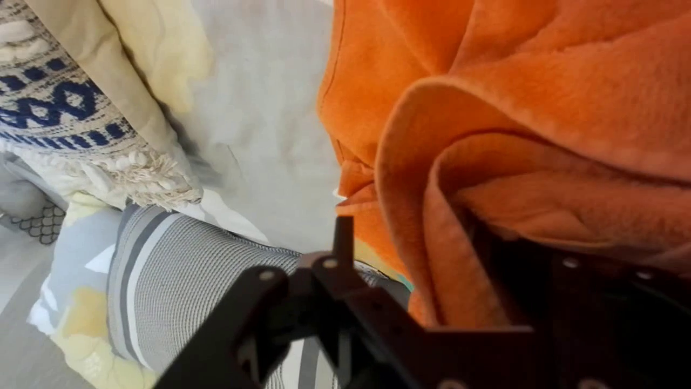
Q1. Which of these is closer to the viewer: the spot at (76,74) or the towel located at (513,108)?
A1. Looking at the spot at (76,74) and the towel located at (513,108), the camera sits closer to the towel located at (513,108).

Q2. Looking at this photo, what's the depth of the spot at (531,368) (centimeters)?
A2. In this image, the depth of the spot at (531,368) is roughly 8.4 cm.

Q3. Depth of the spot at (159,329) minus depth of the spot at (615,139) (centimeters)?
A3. How much farther the spot at (159,329) is than the spot at (615,139) from the camera: 51.6 cm.

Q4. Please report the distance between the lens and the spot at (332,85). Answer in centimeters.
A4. The spot at (332,85) sits 26.2 cm from the camera.

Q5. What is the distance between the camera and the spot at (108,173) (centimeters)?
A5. The depth of the spot at (108,173) is 44.8 cm.

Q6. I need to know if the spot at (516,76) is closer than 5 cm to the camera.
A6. No.

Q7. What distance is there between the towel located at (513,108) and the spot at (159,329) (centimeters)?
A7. The towel located at (513,108) and the spot at (159,329) sit about 65.6 cm from each other.

